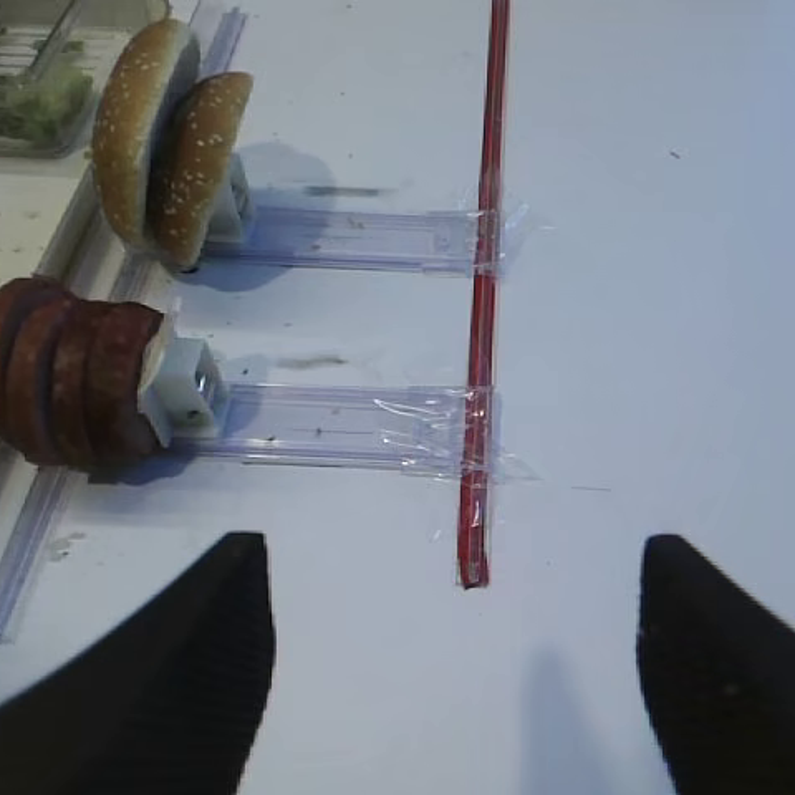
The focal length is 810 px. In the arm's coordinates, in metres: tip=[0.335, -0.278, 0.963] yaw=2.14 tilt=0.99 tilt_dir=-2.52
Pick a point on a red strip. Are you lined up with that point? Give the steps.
Red strip: pixel (482, 332)
Spot straight below the gripper: (491, 783)
Offset right in the image ≈ 0.000 m
Offset up in the image ≈ 0.184 m
Image right, in the arm's axes = (cos(yaw), sin(yaw)) = (cos(2.14), sin(2.14)) = (-0.539, 0.842)
Image up, in the arm's axes = (-sin(yaw), cos(yaw)) = (-0.842, -0.539)
Move = offset right · image right + offset up · image up = 0.000 · (-0.539, 0.842) + 0.184 · (-0.842, -0.539) = (-0.155, -0.099) m
New position = tip + move = (0.335, -0.278) + (-0.155, -0.099) = (0.180, -0.377) m
Length of the move = √((-0.155)² + (-0.099)²) = 0.184 m
Lined up (within 0.02 m)? 0.184 ≥ 0.02, so no
